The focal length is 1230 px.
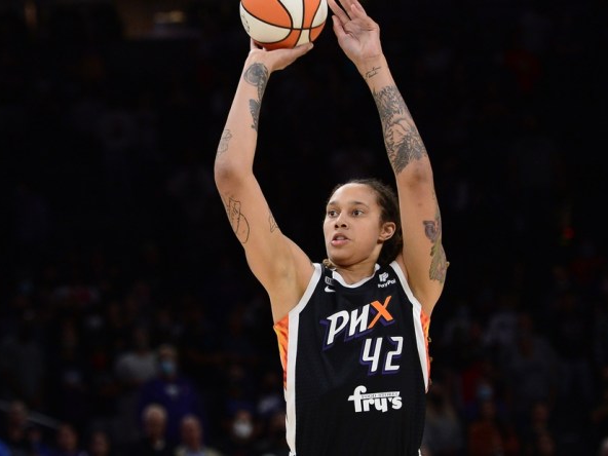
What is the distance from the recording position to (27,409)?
13920mm

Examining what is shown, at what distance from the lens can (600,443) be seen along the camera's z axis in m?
13.6

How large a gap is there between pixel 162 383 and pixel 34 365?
177 centimetres

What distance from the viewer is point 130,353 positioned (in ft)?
45.6

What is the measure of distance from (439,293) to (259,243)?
0.80 metres

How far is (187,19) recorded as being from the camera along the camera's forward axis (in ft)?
69.7

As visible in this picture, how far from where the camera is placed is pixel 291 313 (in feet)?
16.1

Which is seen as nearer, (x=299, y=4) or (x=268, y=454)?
(x=299, y=4)

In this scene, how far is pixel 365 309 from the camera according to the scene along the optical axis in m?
4.90

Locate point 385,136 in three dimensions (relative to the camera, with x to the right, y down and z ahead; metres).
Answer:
(0.34, -0.38, 5.06)

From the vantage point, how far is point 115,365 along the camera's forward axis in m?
14.0

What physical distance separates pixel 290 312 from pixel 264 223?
373 mm

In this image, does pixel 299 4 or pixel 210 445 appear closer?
pixel 299 4

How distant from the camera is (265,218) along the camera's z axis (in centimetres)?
489

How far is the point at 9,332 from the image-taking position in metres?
14.8

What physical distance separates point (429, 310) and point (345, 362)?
488mm

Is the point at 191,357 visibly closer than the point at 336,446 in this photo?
No

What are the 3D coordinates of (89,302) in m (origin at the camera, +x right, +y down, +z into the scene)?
(-2.59, 0.90, 14.89)

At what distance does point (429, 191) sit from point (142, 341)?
30.5 ft

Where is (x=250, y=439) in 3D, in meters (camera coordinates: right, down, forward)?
(-0.57, 2.23, 12.97)

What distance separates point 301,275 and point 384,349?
457 millimetres
